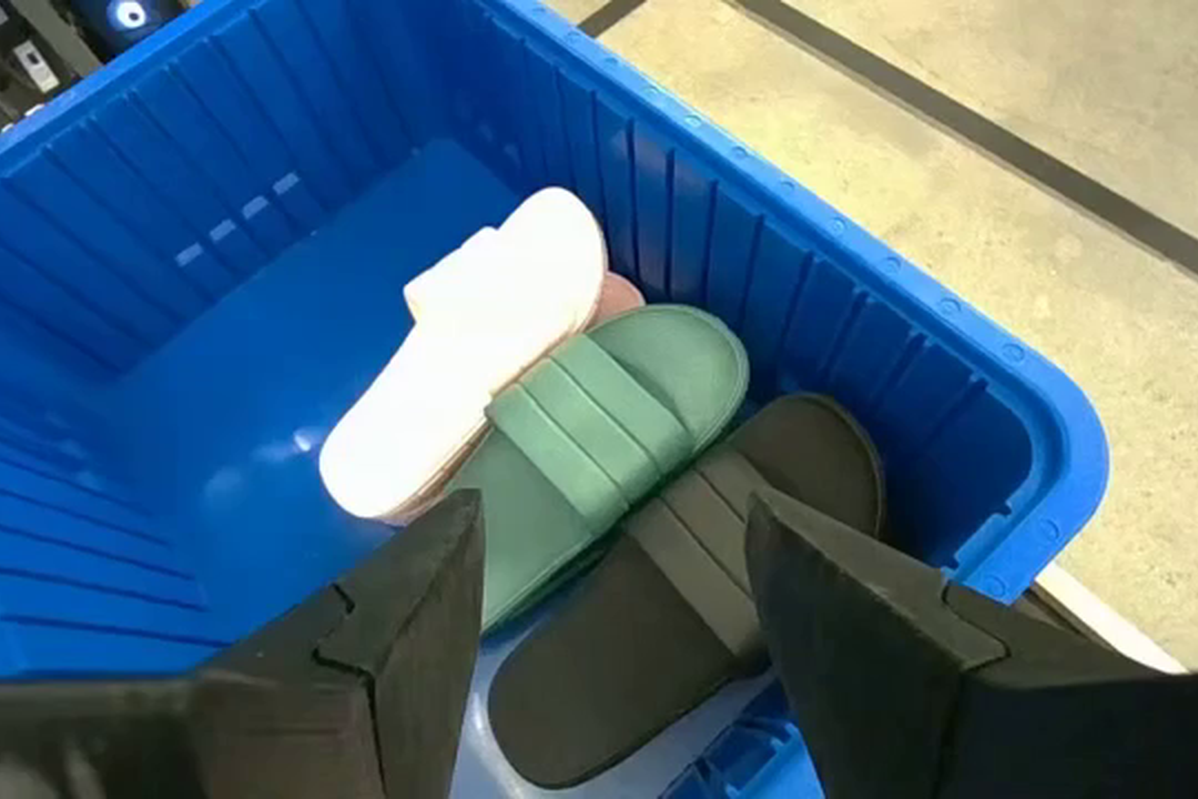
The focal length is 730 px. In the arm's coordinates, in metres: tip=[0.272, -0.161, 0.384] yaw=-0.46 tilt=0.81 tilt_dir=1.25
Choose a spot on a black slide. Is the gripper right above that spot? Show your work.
Black slide: at (648, 640)
Going straight down, the gripper lands at: (672, 672)
Gap right in the picture ≈ -0.011 m
Gap up in the picture ≈ 0.016 m
Picture right, in the arm's axes = (cos(yaw), sin(yaw)) = (cos(-0.46), sin(-0.46)) = (0.896, -0.444)
Picture up, in the arm's axes = (-sin(yaw), cos(yaw)) = (0.444, 0.896)
Move = gap right × picture right + gap up × picture up = -0.011 × (0.896, -0.444) + 0.016 × (0.444, 0.896) = (-0.003, 0.019) m
Target = tip + move = (0.272, -0.161) + (-0.003, 0.019) = (0.269, -0.142) m
Distance to move = √((-0.003)² + 0.019²) = 0.019 m
Lined up (within 0.02 m)? 0.019 < 0.02, so yes
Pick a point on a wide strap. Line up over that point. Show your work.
Wide strap: at (595, 431)
Going straight down, the gripper lands at: (672, 672)
Gap right in the picture ≈ -0.033 m
Gap up in the picture ≈ 0.118 m
Picture right, in the arm's axes = (cos(yaw), sin(yaw)) = (cos(-0.46), sin(-0.46)) = (0.896, -0.444)
Picture up, in the arm's axes = (-sin(yaw), cos(yaw)) = (0.444, 0.896)
Move = gap right × picture right + gap up × picture up = -0.033 × (0.896, -0.444) + 0.118 × (0.444, 0.896) = (0.023, 0.120) m
Target = tip + move = (0.272, -0.161) + (0.023, 0.120) = (0.295, -0.041) m
Distance to move = √(0.023² + 0.120²) = 0.122 m
Lined up before the move (within 0.02 m)? 0.122 ≥ 0.02, so no
